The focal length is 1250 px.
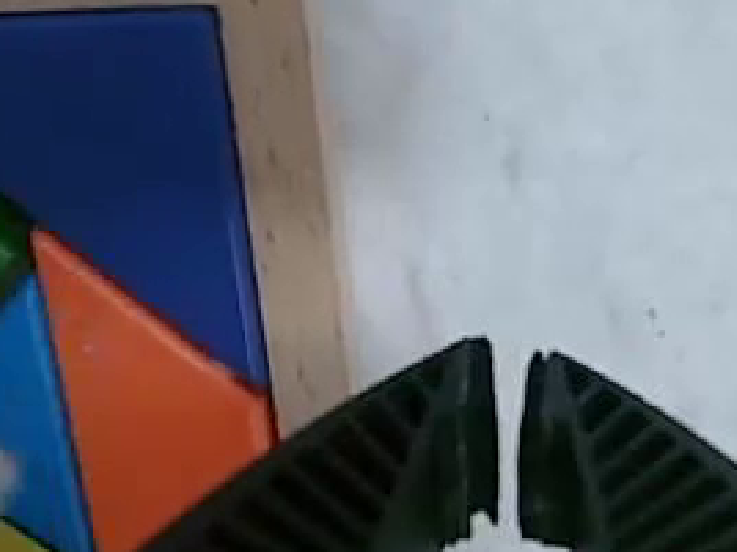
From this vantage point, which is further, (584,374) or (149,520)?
(149,520)

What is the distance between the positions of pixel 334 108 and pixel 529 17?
2.6 cm

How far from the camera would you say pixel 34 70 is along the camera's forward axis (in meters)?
0.144

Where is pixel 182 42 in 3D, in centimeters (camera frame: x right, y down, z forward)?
(-2.0, -2.6, 13.9)

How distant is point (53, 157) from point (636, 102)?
0.068m

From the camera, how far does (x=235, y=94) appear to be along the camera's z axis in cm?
14.2

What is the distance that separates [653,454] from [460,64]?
53mm

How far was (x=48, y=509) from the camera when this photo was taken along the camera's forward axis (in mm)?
174

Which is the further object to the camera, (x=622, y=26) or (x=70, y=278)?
(x=70, y=278)

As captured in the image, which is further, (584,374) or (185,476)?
(185,476)

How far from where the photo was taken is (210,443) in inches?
6.51

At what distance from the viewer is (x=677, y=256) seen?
0.148 metres

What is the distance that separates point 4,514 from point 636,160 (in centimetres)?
9.6

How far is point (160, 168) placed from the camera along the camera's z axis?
14.7cm

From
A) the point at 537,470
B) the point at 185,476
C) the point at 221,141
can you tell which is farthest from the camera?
the point at 185,476

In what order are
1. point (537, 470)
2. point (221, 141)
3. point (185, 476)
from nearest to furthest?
1. point (537, 470)
2. point (221, 141)
3. point (185, 476)

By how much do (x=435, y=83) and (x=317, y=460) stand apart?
0.051 metres

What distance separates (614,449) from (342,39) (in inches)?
2.30

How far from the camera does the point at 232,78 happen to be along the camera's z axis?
14.1 cm

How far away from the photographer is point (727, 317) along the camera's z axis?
151 millimetres

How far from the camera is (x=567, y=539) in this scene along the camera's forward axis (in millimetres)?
113

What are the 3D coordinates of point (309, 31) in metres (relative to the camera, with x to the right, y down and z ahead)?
(-0.007, -0.028, 0.144)

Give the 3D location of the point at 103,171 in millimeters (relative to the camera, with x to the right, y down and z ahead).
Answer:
(-30, -12, 149)
